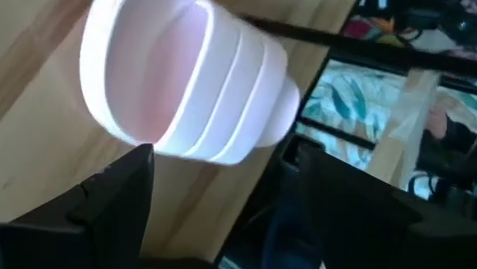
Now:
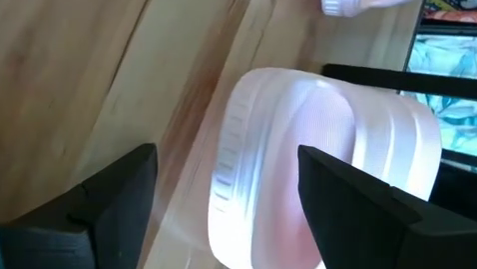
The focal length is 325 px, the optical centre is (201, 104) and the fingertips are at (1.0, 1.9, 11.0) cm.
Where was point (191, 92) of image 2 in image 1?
out of view
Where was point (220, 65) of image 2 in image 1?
out of view
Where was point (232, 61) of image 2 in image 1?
out of view
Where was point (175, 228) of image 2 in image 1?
[57, 73]
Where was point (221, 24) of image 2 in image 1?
out of view
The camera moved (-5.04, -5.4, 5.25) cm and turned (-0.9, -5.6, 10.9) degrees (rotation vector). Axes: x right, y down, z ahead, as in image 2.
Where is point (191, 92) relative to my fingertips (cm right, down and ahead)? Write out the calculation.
In image 1: out of view, so can't triangulate
Depth by eye ≈ 11.4 cm
Right of the camera = (x - centre x) * depth / focal length = (191 - 201) * 11.4 / 325 = -0.4 cm
Down from the camera = (y - centre y) * depth / focal length = (92 - 104) * 11.4 / 325 = -0.4 cm
From the fingertips = (right, down, depth) - fingertips = (-0.4, -0.4, 11.4) - (1.0, 1.9, 11.0) = (-1.4, -2.3, 0.4) cm
Would closing now pinch that exact spot? no
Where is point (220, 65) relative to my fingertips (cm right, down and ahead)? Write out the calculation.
In image 1: out of view, so can't triangulate
Depth by eye ≈ 12.4 cm
Right of the camera = (x - centre x) * depth / focal length = (220 - 201) * 12.4 / 325 = 0.7 cm
Down from the camera = (y - centre y) * depth / focal length = (65 - 104) * 12.4 / 325 = -1.5 cm
From the fingertips = (right, down, depth) - fingertips = (0.7, -1.5, 12.4) - (1.0, 1.9, 11.0) = (-0.3, -3.4, 1.4) cm
Would closing now pinch that exact spot? no
